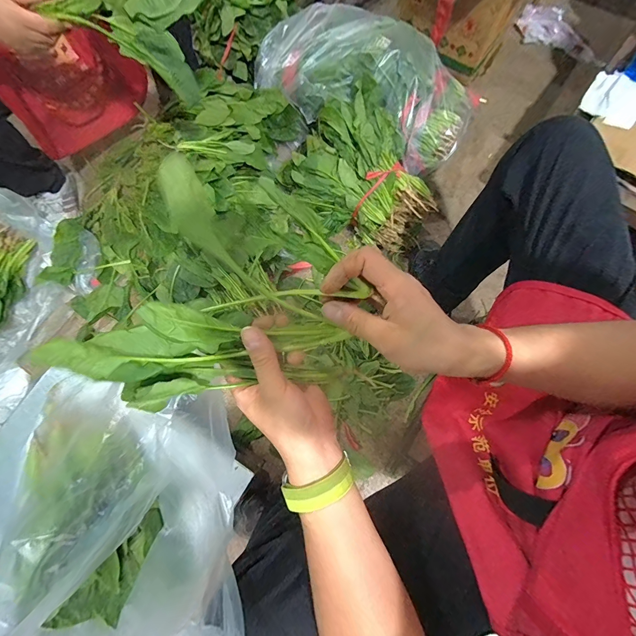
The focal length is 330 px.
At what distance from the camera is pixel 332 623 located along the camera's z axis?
282 millimetres

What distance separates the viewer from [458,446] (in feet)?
1.46

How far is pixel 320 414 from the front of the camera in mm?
316

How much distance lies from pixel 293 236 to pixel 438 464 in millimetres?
717

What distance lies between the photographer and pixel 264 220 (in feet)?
3.04

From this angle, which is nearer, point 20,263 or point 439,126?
point 439,126

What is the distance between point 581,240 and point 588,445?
0.30m

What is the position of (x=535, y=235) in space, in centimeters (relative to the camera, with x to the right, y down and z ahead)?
(33.0, -12.5, 50.2)

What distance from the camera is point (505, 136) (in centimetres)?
107.5

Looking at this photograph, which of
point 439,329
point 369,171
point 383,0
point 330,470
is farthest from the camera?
point 383,0

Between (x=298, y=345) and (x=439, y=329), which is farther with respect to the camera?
(x=298, y=345)

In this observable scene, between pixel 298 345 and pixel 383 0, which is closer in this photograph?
pixel 298 345

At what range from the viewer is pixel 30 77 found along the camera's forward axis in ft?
2.55

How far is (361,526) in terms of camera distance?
0.31m

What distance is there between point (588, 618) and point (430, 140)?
2.995 ft

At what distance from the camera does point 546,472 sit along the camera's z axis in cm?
37.4

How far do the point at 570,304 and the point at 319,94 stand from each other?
2.671 feet

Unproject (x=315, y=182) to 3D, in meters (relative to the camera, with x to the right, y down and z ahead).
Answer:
(-0.006, -0.353, 0.861)

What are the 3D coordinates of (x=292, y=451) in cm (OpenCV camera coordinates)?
(-2.3, 11.9, 29.4)

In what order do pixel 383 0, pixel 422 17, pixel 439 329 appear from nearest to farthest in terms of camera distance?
pixel 439 329 < pixel 422 17 < pixel 383 0

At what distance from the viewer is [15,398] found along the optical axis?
798 mm

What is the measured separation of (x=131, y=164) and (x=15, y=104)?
257 mm

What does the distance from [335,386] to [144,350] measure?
0.57 metres
